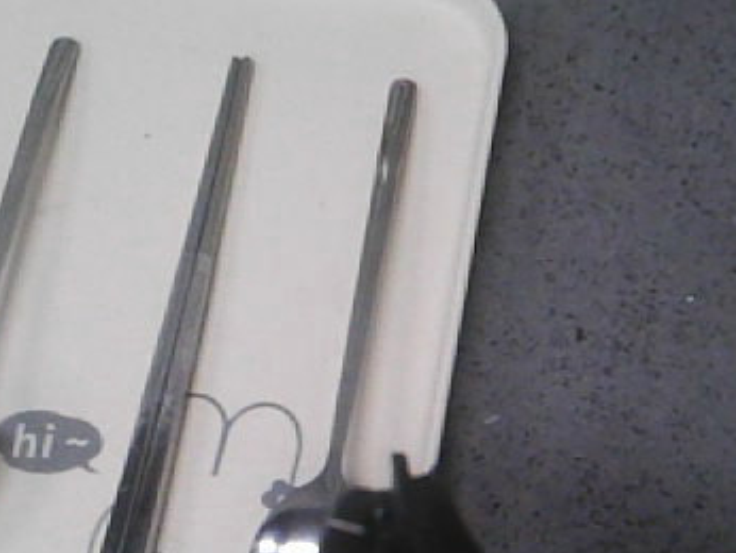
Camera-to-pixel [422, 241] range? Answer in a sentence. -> Seen from the camera, pixel [422, 241] lies at a depth of 32.5cm.
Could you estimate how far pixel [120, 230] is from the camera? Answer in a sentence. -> Pixel [120, 230] appears at a camera distance of 33.2cm.
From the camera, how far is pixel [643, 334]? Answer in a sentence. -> Pixel [643, 334] lies at roughly 31.2cm from the camera.
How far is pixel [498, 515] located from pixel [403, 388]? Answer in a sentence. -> A straight line from pixel [498, 515] to pixel [403, 388] would be 4.5cm long.
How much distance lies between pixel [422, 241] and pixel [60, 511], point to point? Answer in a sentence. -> From pixel [422, 241] to pixel [60, 511] it is 13.2cm.
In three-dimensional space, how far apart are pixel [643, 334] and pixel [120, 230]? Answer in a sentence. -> The Euclidean distance from pixel [643, 334] to pixel [120, 230] measures 16.5cm.
